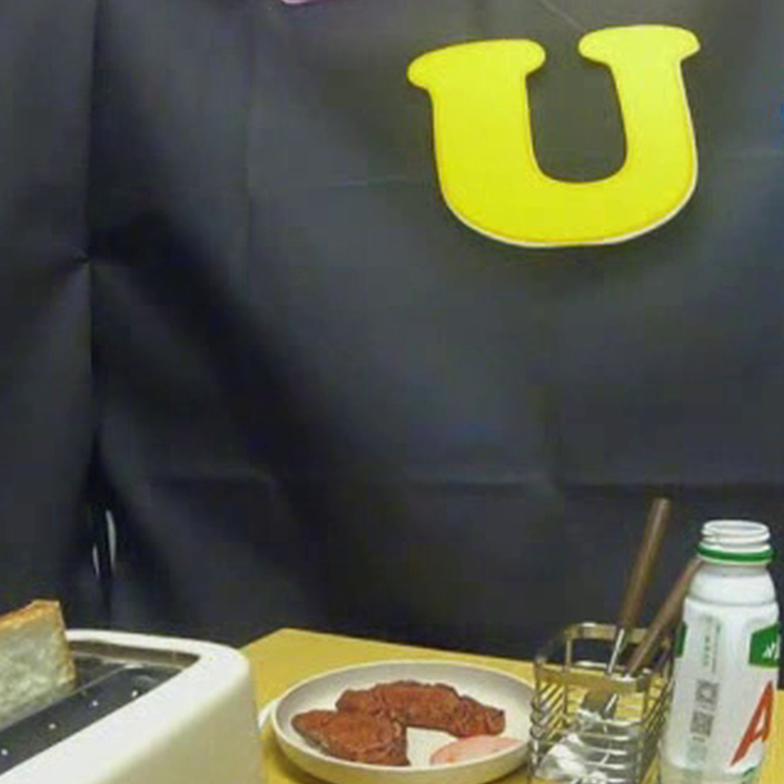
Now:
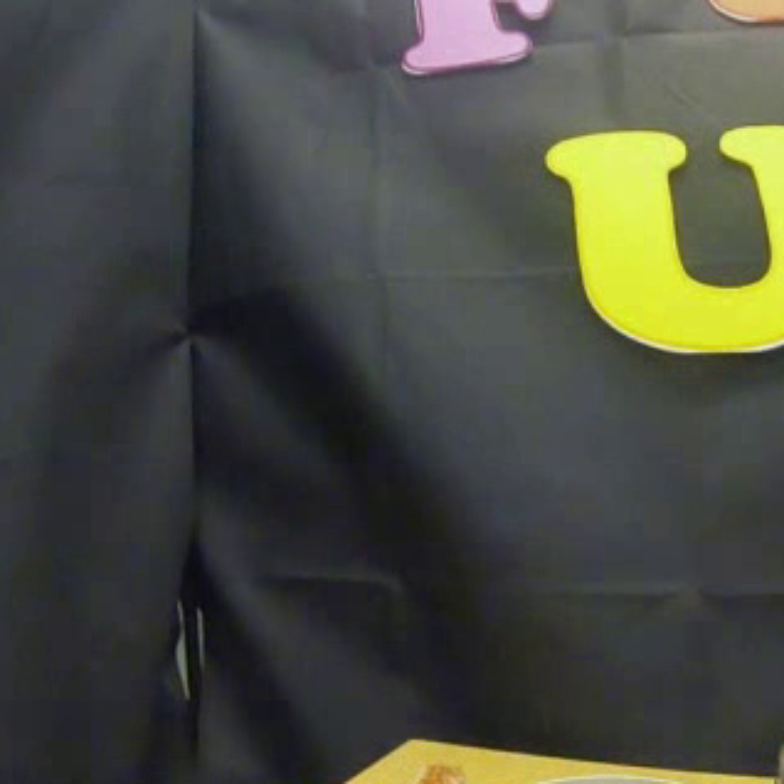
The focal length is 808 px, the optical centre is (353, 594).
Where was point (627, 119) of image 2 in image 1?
[491, 29]
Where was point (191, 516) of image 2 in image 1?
[91, 426]
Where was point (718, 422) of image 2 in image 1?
[575, 315]
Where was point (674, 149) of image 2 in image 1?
[532, 53]
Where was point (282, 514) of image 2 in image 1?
[171, 421]
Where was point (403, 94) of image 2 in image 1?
[280, 23]
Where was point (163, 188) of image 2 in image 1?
[61, 126]
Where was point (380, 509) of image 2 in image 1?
[255, 412]
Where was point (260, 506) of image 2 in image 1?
[152, 415]
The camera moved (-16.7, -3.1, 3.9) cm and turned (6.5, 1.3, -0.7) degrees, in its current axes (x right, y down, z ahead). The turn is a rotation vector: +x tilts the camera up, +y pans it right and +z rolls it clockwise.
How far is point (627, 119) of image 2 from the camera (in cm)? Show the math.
In image 1: (491, 29)
Lens distortion: too large to triangulate
Depth by eye ≈ 74.4 cm
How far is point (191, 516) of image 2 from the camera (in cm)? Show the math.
In image 1: (91, 426)
Lens distortion: too large to triangulate
Depth by eye ≈ 100.9 cm
